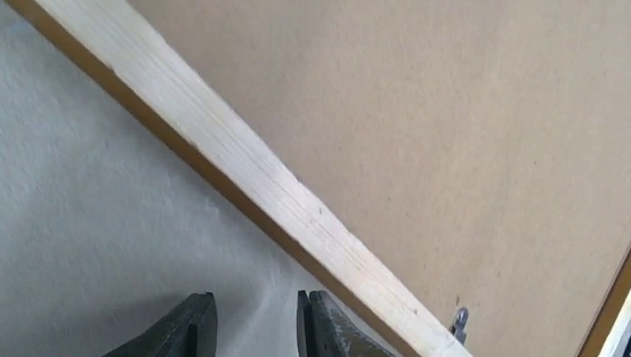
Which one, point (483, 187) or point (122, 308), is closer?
point (122, 308)

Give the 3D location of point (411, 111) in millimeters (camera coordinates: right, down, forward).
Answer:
(34, -24, 180)

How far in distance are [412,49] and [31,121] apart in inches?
4.88

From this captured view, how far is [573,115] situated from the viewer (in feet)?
0.80

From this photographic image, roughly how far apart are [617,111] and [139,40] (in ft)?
0.83

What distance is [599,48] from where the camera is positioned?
0.25 meters

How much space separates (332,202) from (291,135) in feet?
0.09

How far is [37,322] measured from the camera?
11.8 cm

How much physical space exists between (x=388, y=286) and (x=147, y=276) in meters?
0.08

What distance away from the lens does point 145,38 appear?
0.11 m

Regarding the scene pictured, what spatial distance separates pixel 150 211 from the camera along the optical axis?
5.26 inches

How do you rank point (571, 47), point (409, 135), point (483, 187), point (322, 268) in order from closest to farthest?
point (322, 268) < point (409, 135) < point (483, 187) < point (571, 47)

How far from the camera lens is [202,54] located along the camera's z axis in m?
0.13

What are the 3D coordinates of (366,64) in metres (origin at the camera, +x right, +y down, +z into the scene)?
(0.016, -0.037, 0.166)

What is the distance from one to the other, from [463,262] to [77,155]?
0.15m

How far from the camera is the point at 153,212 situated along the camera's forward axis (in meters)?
0.13

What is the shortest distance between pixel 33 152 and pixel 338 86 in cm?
9.1

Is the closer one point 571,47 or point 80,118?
point 80,118

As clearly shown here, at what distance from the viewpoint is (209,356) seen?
0.442 feet

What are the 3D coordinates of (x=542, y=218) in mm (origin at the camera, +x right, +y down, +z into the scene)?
(106, 19, 235)

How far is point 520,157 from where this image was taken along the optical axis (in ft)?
0.73

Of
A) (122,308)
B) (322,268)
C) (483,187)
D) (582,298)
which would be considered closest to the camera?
(122,308)

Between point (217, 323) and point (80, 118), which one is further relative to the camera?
point (217, 323)
